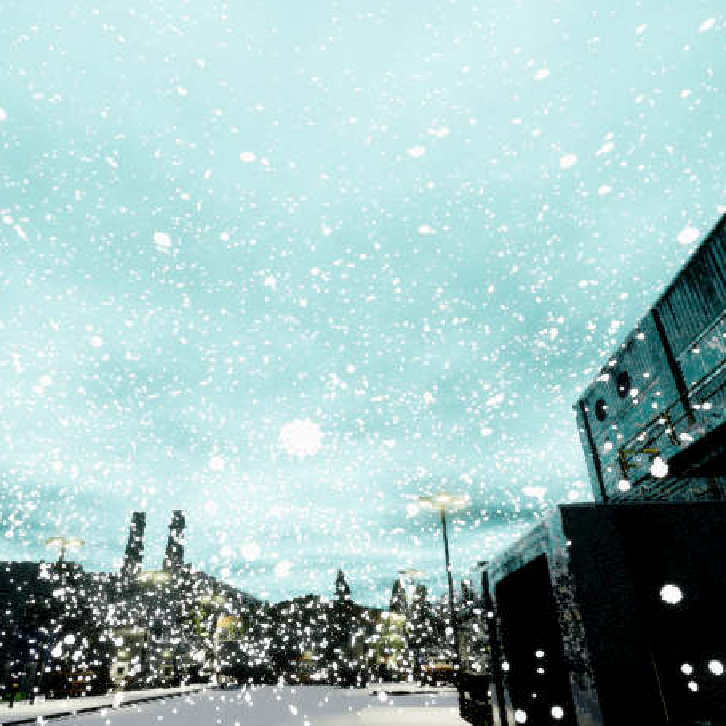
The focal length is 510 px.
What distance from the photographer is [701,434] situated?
13657 mm

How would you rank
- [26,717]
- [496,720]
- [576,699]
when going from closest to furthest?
[576,699] → [496,720] → [26,717]

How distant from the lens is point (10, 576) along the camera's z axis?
38584mm

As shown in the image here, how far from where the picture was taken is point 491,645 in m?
15.2

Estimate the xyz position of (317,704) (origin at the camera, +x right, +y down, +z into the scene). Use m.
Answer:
(-2.96, 21.97, 30.20)

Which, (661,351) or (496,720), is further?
(661,351)

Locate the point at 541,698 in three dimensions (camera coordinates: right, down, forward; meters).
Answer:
(4.40, 8.40, 12.13)

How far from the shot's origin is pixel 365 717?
20.8m

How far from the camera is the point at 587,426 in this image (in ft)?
90.6

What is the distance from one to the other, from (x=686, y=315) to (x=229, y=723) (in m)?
25.3

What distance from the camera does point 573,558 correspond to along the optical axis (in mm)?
9034

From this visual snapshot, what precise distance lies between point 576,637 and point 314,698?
34.1 m

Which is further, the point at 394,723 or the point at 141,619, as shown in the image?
the point at 141,619

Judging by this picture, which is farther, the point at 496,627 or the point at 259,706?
the point at 259,706

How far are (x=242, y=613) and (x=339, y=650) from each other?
74.3ft

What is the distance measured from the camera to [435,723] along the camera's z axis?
1889cm

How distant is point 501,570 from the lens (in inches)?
574

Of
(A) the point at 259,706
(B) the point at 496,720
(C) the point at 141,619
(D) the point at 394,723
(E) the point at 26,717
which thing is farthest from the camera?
(C) the point at 141,619

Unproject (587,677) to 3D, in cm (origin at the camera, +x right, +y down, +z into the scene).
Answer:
(376, 535, 832)

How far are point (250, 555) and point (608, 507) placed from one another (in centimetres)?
744

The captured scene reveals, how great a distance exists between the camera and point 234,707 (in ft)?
93.3

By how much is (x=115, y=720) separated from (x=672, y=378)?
1149 inches

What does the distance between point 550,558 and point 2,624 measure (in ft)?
147
